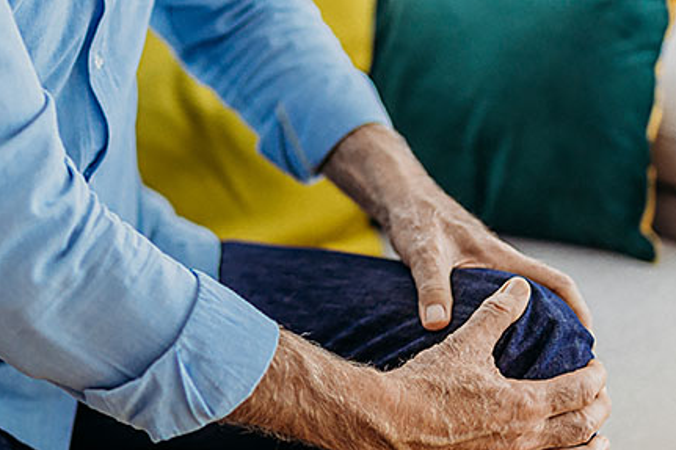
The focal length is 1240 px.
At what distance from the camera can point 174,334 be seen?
2.76 feet

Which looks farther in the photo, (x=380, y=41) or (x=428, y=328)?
(x=380, y=41)

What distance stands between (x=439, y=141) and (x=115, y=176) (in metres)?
0.55

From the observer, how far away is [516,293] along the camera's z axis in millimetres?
1012

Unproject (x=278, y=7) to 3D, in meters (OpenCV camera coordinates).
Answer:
(-0.06, -0.22, 1.24)

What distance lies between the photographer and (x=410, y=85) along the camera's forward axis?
1537mm

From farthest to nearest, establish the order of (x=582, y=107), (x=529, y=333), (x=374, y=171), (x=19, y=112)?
(x=582, y=107) → (x=374, y=171) → (x=529, y=333) → (x=19, y=112)

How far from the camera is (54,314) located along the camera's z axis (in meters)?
0.80

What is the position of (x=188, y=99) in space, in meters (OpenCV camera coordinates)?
(-0.17, -0.14, 1.43)

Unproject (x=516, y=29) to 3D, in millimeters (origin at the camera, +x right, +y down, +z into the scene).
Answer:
(208, -228, 1465)

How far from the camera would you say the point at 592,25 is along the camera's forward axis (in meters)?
1.43

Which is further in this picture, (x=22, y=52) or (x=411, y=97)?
(x=411, y=97)

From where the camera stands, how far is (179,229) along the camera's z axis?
1.20 metres

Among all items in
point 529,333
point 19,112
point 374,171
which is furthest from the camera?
point 374,171

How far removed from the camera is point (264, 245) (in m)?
1.25

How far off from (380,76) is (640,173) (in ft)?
1.13

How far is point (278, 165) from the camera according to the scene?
1275mm

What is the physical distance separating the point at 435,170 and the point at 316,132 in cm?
33

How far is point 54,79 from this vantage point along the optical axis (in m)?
0.97

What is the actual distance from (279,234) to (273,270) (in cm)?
27

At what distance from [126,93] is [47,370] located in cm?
32

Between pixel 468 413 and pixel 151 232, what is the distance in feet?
1.31

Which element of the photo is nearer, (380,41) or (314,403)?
(314,403)
